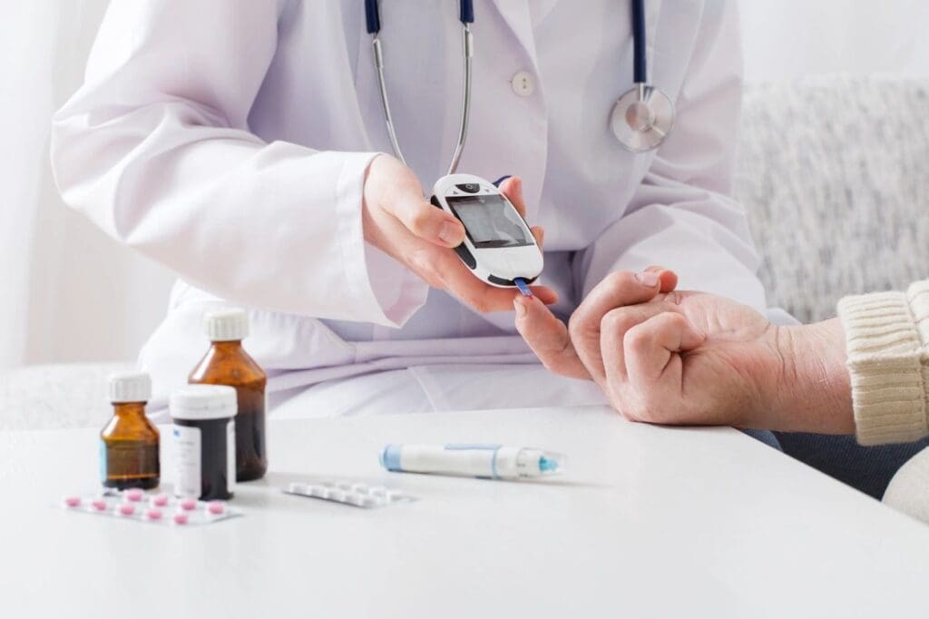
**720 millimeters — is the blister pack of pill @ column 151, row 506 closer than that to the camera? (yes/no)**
No

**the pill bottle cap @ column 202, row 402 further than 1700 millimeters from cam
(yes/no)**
No

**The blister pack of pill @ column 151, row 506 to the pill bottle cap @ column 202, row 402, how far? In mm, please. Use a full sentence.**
The 3D distance between the blister pack of pill @ column 151, row 506 and the pill bottle cap @ column 202, row 402 comes to 63 millimeters.

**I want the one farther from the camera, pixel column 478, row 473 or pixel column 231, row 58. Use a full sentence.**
Ranking pixel column 478, row 473 and pixel column 231, row 58 by depth, the farther comes out as pixel column 231, row 58.

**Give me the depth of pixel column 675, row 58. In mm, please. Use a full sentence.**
Looking through the camera, pixel column 675, row 58 is about 1517 millimeters away.

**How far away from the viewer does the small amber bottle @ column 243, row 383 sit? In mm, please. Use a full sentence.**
The depth of the small amber bottle @ column 243, row 383 is 1021 millimeters.

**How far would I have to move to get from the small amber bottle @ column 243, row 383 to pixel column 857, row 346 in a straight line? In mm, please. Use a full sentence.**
The distance from the small amber bottle @ column 243, row 383 to pixel column 857, row 346 is 404 millimeters.

